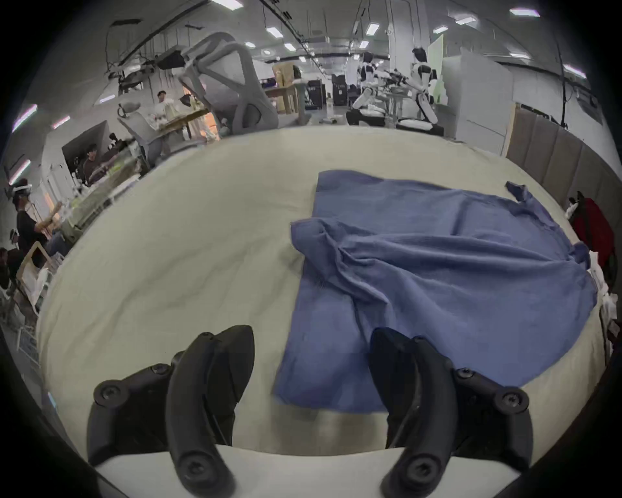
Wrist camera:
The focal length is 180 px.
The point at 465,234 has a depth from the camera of 18.2 cm.
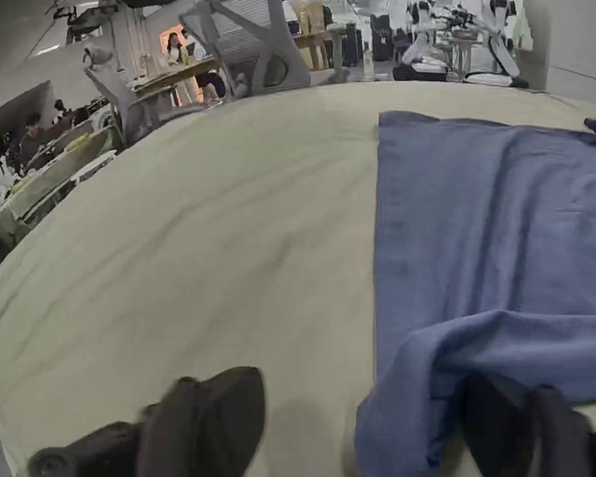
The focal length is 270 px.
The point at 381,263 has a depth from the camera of 17.2 cm.
